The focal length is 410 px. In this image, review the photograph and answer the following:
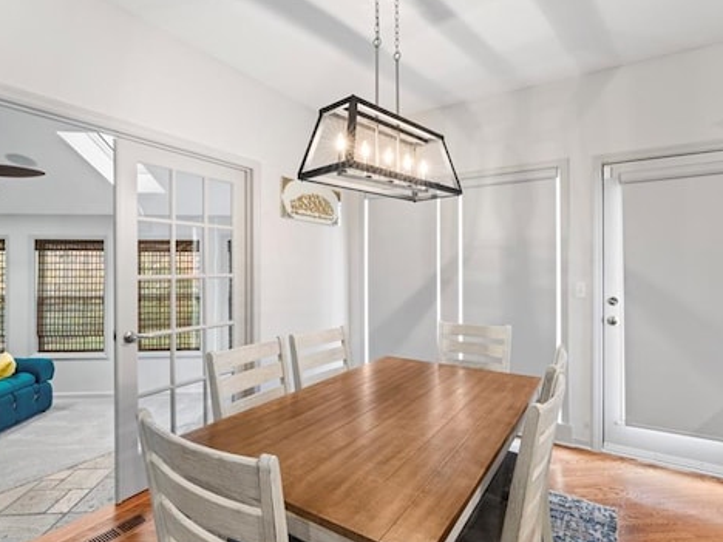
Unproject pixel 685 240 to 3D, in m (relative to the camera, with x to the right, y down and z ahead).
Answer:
(2.15, -0.20, 2.77)

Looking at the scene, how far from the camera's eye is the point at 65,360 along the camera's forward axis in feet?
16.5

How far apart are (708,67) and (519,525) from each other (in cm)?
311

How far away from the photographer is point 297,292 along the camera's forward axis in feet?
11.4

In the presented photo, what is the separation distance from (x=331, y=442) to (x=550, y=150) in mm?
2824

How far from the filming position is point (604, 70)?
117 inches

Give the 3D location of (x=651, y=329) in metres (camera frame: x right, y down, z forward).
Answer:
(2.00, 0.41, 2.87)

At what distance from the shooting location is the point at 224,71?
282cm

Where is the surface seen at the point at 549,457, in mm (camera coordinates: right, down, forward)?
(566, 566, 1250)

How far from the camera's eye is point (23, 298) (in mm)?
5060

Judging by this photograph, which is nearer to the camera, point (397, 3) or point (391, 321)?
point (397, 3)

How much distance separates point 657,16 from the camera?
7.72 feet

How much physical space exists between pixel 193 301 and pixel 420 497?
6.90 feet

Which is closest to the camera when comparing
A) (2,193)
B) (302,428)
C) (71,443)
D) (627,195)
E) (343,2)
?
(302,428)

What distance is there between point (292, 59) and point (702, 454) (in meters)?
3.77

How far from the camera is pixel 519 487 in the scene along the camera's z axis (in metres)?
1.01

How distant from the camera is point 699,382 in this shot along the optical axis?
2.74m

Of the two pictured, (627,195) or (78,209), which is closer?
(627,195)

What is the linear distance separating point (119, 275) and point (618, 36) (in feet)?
10.8

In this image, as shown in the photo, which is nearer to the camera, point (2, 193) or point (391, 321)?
point (391, 321)

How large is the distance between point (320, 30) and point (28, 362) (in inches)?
183

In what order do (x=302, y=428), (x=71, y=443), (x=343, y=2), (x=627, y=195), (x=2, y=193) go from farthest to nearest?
(x=2, y=193), (x=71, y=443), (x=627, y=195), (x=343, y=2), (x=302, y=428)

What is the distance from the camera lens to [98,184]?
4561 mm
